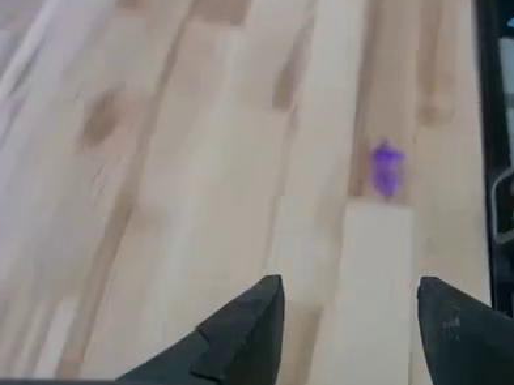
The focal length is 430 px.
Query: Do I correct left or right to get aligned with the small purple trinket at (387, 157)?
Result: Right
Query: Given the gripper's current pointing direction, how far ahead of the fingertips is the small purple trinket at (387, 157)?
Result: 18.8 centimeters
